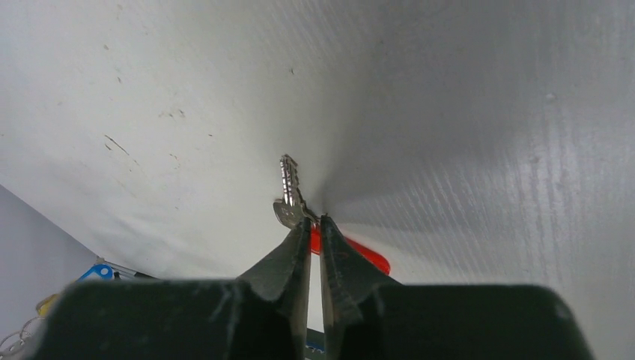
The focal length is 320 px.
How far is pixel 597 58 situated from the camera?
6.4cm

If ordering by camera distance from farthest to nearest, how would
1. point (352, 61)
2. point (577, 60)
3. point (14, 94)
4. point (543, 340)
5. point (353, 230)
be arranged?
point (14, 94) > point (353, 230) > point (352, 61) > point (577, 60) > point (543, 340)

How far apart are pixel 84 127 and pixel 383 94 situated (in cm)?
20.8

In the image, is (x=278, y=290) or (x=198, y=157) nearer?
(x=278, y=290)

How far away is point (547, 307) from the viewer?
3.2 cm

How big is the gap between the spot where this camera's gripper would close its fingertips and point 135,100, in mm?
106

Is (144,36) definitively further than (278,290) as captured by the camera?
Yes

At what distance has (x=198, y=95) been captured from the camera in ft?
0.432

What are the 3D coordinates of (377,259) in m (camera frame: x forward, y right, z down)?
(0.159, 0.029, 0.038)

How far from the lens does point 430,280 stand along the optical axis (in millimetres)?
154

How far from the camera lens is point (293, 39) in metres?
0.093

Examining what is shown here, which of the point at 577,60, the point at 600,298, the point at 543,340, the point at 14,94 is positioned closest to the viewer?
the point at 543,340

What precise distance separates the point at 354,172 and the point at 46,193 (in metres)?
0.508

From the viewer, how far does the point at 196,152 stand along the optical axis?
0.547 ft

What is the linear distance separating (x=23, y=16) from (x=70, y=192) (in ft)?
0.937

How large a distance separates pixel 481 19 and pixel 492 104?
2.1 cm

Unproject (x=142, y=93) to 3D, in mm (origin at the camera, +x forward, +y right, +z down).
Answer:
(150, -82, -42)

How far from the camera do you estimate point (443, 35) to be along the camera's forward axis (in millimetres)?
74

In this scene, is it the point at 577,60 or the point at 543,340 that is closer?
the point at 543,340

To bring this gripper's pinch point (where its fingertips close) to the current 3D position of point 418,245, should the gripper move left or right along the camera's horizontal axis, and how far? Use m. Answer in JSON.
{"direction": "right", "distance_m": 0.044}

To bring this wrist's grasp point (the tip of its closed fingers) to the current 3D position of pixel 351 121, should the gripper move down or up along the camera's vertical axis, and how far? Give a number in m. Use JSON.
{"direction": "up", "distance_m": 0.038}

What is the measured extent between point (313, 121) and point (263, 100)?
0.065ft

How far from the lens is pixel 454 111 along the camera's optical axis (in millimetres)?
86

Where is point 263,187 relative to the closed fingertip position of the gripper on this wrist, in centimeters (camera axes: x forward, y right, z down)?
(1.2, -2.6, -1.5)

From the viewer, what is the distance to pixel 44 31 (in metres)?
0.150

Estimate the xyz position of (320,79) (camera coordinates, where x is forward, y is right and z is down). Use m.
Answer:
(0.099, 0.001, -0.031)
